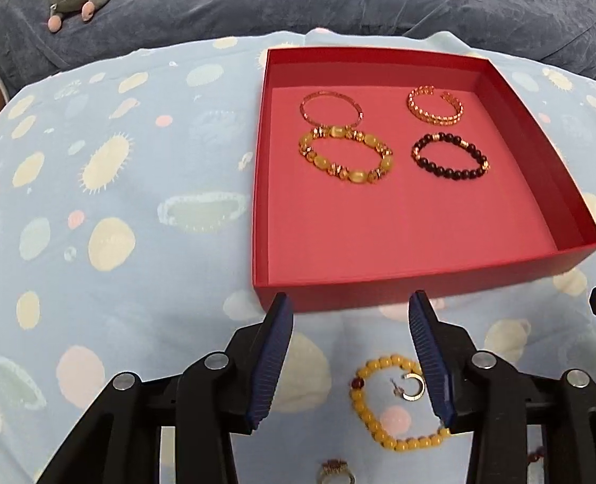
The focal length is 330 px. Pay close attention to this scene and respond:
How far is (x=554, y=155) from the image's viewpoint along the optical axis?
202 mm

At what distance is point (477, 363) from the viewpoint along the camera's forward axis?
7.1 centimetres

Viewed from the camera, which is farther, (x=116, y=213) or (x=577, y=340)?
(x=116, y=213)

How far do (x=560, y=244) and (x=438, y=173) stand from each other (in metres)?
0.125

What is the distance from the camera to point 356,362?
18.6 centimetres

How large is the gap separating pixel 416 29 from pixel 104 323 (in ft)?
2.947

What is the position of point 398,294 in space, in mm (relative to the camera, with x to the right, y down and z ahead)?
(58, 32, 183)

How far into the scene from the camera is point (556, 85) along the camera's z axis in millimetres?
341

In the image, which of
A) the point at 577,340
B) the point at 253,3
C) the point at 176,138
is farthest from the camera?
the point at 253,3

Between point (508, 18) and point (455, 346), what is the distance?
1023mm

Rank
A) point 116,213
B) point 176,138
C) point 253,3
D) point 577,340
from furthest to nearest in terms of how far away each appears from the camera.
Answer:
point 253,3, point 176,138, point 116,213, point 577,340

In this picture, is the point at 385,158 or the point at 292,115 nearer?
the point at 385,158

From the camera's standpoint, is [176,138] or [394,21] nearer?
[176,138]

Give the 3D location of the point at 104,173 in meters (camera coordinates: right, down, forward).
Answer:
(-0.187, -0.059, 0.267)

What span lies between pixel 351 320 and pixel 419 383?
0.192 feet

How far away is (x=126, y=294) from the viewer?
211mm

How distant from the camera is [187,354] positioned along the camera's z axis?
19.1 cm

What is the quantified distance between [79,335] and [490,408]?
25.0 cm

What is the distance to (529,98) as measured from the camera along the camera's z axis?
1.049 feet

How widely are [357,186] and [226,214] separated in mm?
103

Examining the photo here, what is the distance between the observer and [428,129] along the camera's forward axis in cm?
28.1

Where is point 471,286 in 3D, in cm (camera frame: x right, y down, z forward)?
(10.9, 3.1, 18.6)

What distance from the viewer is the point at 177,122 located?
0.296 m
